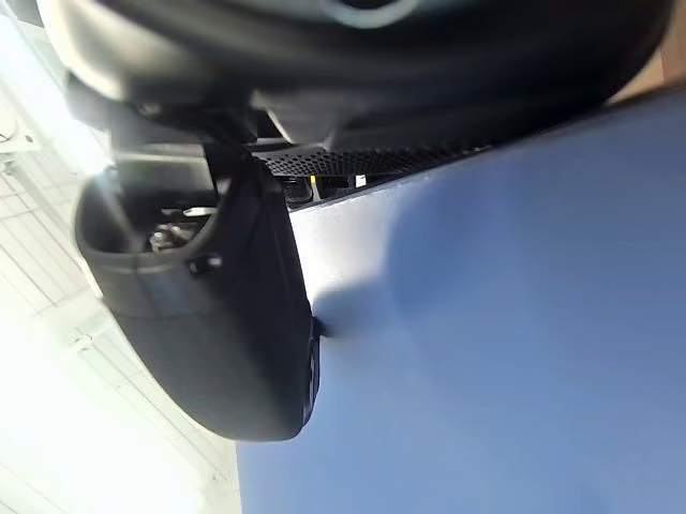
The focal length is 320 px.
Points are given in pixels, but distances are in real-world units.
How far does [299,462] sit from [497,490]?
9.4 cm

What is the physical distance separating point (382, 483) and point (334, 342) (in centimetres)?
5.5

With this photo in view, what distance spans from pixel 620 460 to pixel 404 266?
5.7 cm

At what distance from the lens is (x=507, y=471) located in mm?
76

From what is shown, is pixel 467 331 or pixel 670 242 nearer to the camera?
pixel 670 242

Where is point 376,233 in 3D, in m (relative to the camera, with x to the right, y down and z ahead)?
(0.007, -0.007, 0.084)

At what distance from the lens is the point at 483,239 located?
6.5 centimetres

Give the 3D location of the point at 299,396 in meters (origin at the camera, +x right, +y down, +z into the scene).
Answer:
(-0.011, 0.031, 0.073)

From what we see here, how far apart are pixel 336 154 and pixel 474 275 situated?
0.041 metres

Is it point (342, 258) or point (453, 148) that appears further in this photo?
point (342, 258)

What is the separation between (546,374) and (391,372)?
0.129 feet

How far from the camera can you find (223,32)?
0.126 ft

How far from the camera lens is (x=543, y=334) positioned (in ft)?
0.203

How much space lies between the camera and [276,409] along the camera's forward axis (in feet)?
0.221

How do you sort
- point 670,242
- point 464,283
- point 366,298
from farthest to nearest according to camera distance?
point 366,298 > point 464,283 > point 670,242

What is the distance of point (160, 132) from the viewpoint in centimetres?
4.6

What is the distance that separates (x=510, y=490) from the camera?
3.05 inches

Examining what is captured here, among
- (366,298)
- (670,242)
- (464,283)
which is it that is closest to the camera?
(670,242)

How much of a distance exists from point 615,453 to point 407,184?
6.8 centimetres

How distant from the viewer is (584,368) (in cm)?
6.2

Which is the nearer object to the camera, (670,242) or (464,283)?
(670,242)

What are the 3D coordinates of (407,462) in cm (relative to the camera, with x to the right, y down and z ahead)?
(1.9, 6.4, 10.2)

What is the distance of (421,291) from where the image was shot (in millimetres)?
78
